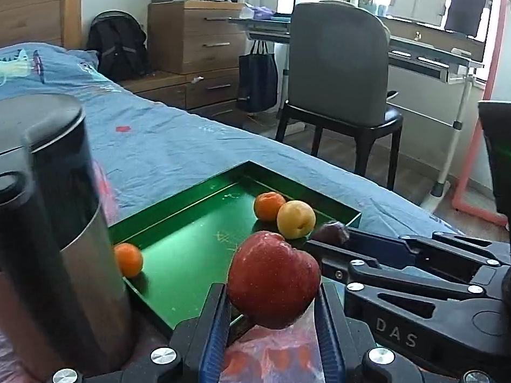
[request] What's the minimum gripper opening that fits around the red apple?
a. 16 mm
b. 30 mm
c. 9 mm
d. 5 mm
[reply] b. 30 mm
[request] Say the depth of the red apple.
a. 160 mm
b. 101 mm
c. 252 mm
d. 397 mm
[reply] b. 101 mm
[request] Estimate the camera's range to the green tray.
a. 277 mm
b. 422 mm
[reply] b. 422 mm
